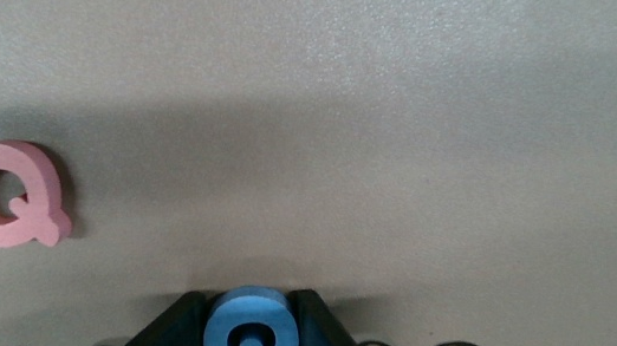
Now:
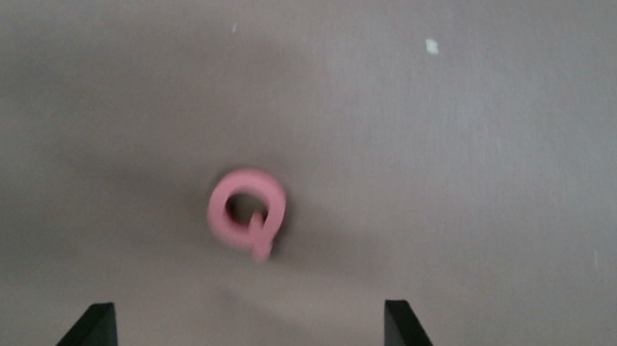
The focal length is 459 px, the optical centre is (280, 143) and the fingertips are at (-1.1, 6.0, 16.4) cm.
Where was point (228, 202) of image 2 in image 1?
out of view
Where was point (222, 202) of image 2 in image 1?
out of view
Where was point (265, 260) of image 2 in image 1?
[61, 239]
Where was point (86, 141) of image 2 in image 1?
out of view
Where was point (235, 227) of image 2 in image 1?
out of view
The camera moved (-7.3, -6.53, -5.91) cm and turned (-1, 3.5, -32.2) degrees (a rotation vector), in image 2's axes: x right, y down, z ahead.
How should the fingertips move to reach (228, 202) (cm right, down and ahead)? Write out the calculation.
Same point in image 1: out of view, so can't triangulate
Depth ~ 19.8 cm
Right of the camera = (x - centre x) * depth / focal length = (228 - 280) * 19.8 / 459 = -2.2 cm
Down from the camera = (y - centre y) * depth / focal length = (202 - 143) * 19.8 / 459 = 2.5 cm
From the fingertips = (right, down, depth) - fingertips = (-2.2, 2.5, 19.8) - (-1.1, 6.0, 16.4) = (-1.1, -3.5, 3.4) cm
If I closed now, would that point be between the fingertips? no
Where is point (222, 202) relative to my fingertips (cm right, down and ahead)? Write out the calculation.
Same point in image 1: out of view, so can't triangulate
Depth ~ 19.1 cm
Right of the camera = (x - centre x) * depth / focal length = (222 - 280) * 19.1 / 459 = -2.4 cm
Down from the camera = (y - centre y) * depth / focal length = (202 - 143) * 19.1 / 459 = 2.5 cm
From the fingertips = (right, down, depth) - fingertips = (-2.4, 2.5, 19.1) - (-1.1, 6.0, 16.4) = (-1.3, -3.5, 2.7) cm
If I closed now, would that point be between the fingertips? no
